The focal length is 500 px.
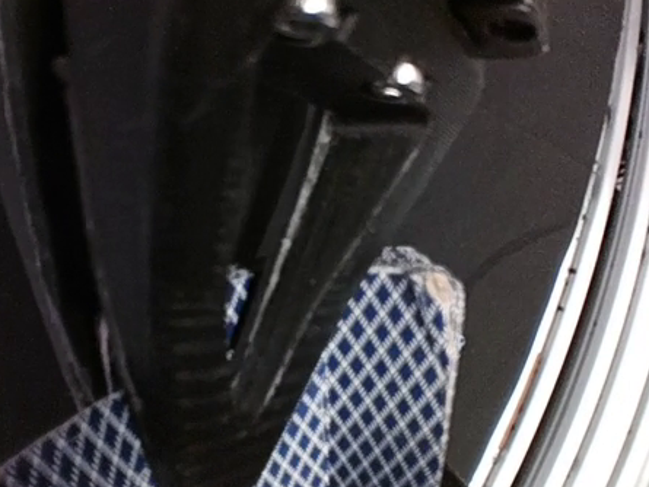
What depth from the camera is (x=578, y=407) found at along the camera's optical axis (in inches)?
9.38

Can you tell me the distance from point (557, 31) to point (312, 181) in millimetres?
296

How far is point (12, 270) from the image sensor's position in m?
0.234

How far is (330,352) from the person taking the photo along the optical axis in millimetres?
80

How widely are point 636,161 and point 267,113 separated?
0.947ft

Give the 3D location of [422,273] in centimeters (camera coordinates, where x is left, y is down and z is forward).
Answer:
(-1.5, 0.4, 7.3)

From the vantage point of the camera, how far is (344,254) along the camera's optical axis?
7.1cm

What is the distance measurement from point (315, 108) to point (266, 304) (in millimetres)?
32

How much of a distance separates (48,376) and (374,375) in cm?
21.5

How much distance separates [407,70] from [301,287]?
3.4 centimetres

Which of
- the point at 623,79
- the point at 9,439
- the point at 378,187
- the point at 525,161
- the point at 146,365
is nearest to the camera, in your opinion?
the point at 146,365

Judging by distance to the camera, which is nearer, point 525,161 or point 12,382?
point 12,382

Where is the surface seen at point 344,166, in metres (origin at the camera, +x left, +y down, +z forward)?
(-0.003, -0.012, 0.075)

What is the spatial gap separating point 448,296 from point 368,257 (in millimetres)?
13

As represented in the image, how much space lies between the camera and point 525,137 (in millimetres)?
268

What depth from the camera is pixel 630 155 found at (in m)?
0.278

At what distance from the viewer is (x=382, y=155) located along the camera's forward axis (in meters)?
0.073

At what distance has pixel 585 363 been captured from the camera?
24.6 centimetres

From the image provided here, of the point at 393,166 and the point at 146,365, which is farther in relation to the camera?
the point at 393,166

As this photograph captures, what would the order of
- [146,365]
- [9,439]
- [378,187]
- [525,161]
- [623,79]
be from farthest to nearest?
[623,79] → [525,161] → [9,439] → [378,187] → [146,365]

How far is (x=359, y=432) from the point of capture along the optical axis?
0.078m

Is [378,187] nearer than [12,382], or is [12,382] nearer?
[378,187]

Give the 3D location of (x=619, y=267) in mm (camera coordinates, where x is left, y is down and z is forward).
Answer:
(-174, 15, 259)
